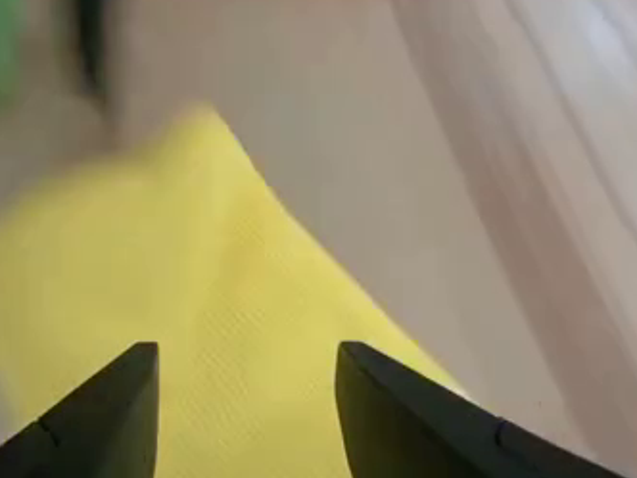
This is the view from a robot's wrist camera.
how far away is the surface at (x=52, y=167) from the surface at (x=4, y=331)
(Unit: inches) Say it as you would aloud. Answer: two inches
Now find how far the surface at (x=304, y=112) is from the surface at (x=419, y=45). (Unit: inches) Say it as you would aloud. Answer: two inches
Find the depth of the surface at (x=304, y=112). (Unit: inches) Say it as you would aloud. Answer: nine inches
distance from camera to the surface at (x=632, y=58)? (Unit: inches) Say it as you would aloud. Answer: eleven inches
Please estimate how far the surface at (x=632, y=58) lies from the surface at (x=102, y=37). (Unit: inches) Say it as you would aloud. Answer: nine inches
